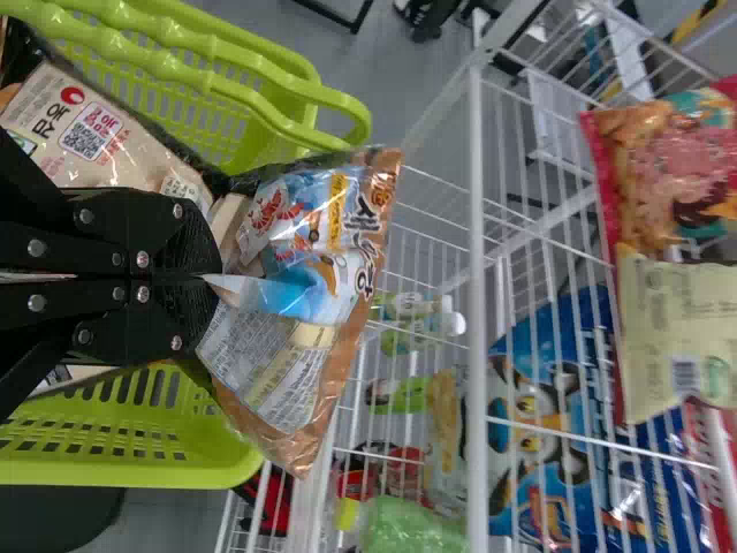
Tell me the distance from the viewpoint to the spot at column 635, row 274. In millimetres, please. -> 374mm
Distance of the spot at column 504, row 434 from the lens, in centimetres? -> 47.1cm
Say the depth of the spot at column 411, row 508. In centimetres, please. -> 48.8cm
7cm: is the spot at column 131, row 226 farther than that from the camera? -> yes
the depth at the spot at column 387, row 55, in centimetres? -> 199.6cm
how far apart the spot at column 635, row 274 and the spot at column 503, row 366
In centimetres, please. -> 18.6cm
